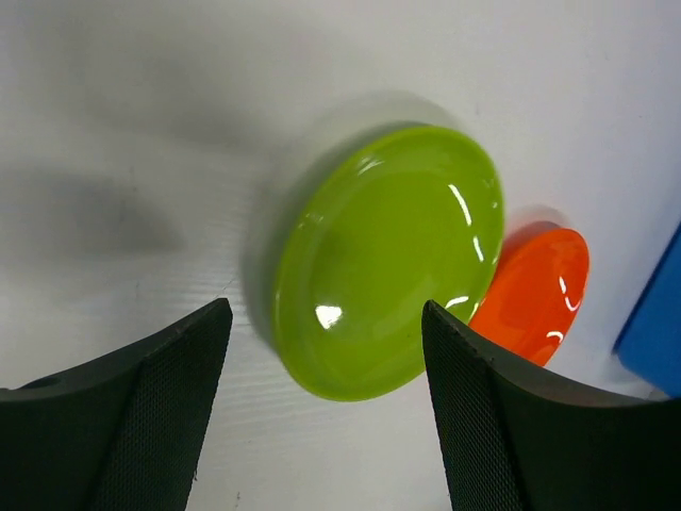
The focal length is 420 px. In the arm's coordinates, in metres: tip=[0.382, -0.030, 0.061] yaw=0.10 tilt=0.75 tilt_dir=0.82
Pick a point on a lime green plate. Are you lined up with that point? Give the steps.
Lime green plate: at (388, 257)
Where the gripper would land if lowered straight down: (278, 271)
Error right in the image ≈ 0.065 m
Error up in the image ≈ -0.012 m (measured parallel to the ground, though from here the point appears above the landing spot)
Image right, in the arm's axes = (cos(yaw), sin(yaw)) = (cos(0.10), sin(0.10)) = (0.995, 0.100)
Image up, in the arm's axes = (-sin(yaw), cos(yaw)) = (-0.100, 0.995)
Move = error right · image right + error up · image up = 0.065 · (0.995, 0.100) + (-0.012) · (-0.100, 0.995) = (0.066, -0.005) m
Goal = tip + move = (0.382, -0.030) + (0.066, -0.005) = (0.448, -0.035) m
Distance to move = √(0.066² + (-0.005)²) = 0.066 m
Lined up (within 0.02 m)? 0.066 ≥ 0.02, so no
